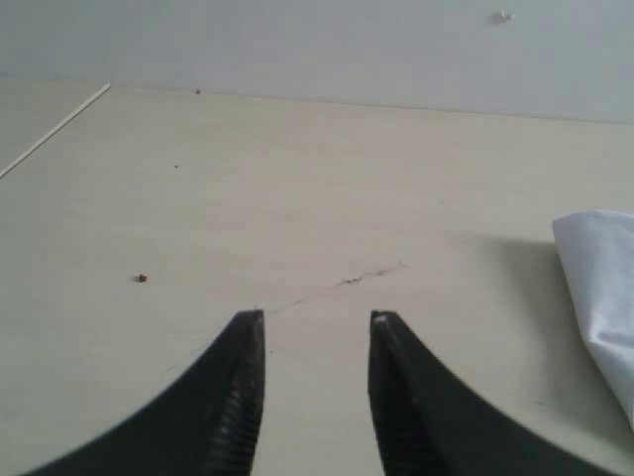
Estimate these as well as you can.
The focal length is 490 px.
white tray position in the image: not in this picture
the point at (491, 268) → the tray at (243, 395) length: no tray visible
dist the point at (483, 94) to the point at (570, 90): 104 millimeters
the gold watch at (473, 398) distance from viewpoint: no gold watch visible
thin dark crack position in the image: (351, 281)
